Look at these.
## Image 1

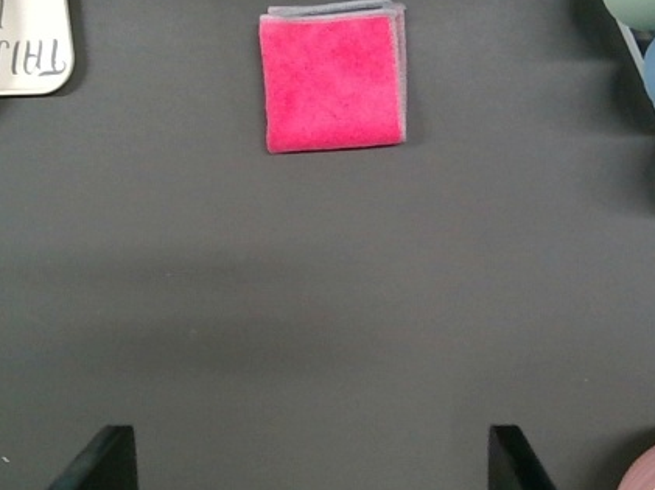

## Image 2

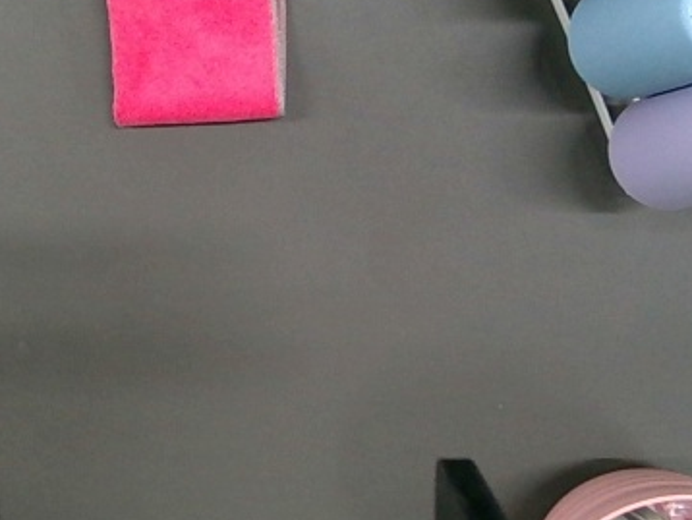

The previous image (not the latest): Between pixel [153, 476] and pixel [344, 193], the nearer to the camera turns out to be pixel [344, 193].
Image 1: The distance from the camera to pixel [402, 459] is six hundred two millimetres.
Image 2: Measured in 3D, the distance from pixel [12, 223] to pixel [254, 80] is two hundred twelve millimetres.
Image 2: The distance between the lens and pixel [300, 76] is five hundred twenty-six millimetres.
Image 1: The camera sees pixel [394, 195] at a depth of five hundred thirty-nine millimetres.
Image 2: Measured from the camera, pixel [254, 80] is five hundred six millimetres away.
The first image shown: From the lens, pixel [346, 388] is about five hundred eighty-eight millimetres away.
